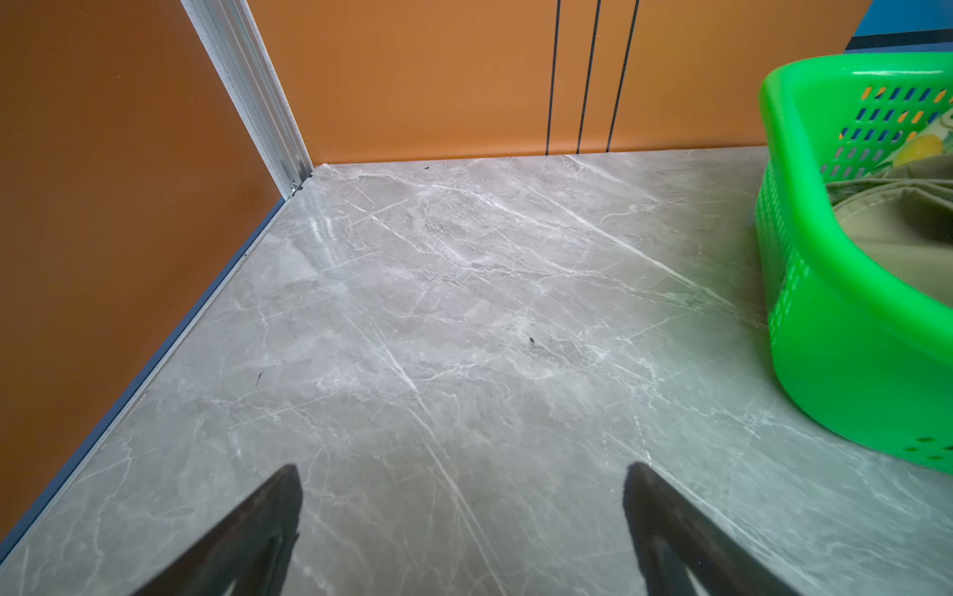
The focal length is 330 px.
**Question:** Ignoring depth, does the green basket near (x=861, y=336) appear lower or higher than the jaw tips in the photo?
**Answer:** higher

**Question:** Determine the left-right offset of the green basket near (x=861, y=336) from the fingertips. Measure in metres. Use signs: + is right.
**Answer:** +0.160

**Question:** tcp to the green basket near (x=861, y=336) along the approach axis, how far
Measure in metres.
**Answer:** 0.048

